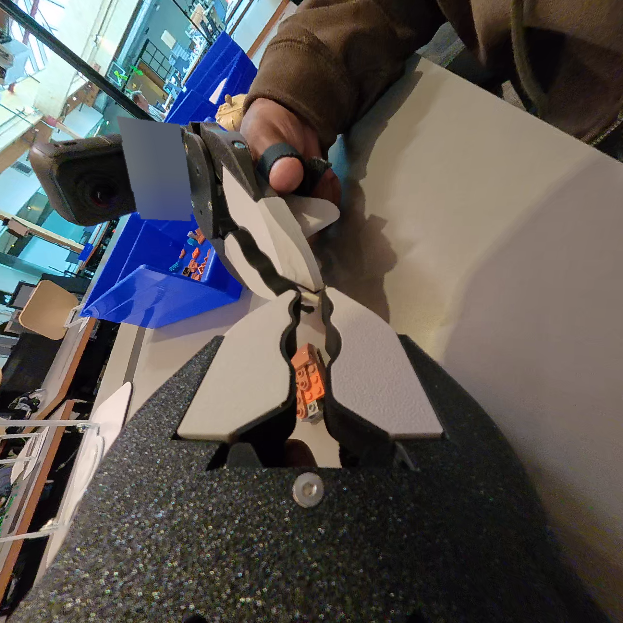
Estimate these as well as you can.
Q: Out of the surface at <499, 233> and the surface at <92, 254>, which is closer in?
A: The surface at <499, 233>.
Q: Could you estimate how far the surface at <118, 200> is from the camera?
A: 6.8 inches.
Q: Tell me the distance between the camera and the surface at <592, 129>.
A: 5.3 inches.
Q: Is the surface at <290, 184> located more distant from the camera compared to the surface at <507, 310>?
A: Yes.
Q: distance from camera to the surface at <208, 284>?
A: 10.2 inches.
Q: How far are the surface at <118, 200> and the surface at <208, 284> from each other?
A: 4.0 inches.
